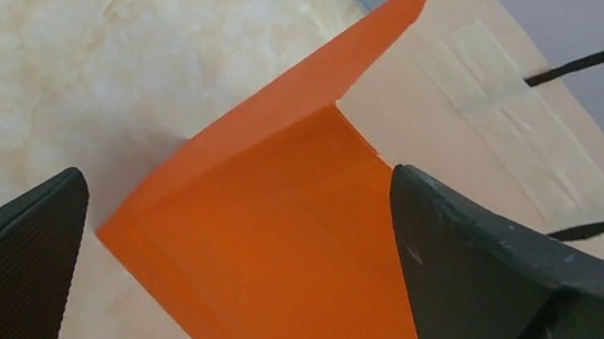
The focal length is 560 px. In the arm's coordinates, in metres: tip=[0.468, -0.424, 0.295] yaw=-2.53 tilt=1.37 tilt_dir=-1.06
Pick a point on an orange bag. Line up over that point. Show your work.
Orange bag: at (249, 233)
Spot straight below the gripper: (49, 303)
Offset right in the image ≈ 0.057 m
Offset up in the image ≈ 0.015 m
Image right, in the arm's axes = (cos(yaw), sin(yaw)) = (cos(-2.53), sin(-2.53)) = (-0.819, -0.574)
Image up, in the arm's axes = (-sin(yaw), cos(yaw)) = (0.574, -0.819)
Move = offset right · image right + offset up · image up = 0.057 · (-0.819, -0.574) + 0.015 · (0.574, -0.819) = (-0.038, -0.045) m
Goal = tip + move = (0.468, -0.424) + (-0.038, -0.045) = (0.430, -0.469) m
Distance to move = √((-0.038)² + (-0.045)²) = 0.059 m
Lined up to begin with (within 0.02 m)? 0.059 ≥ 0.02, so no
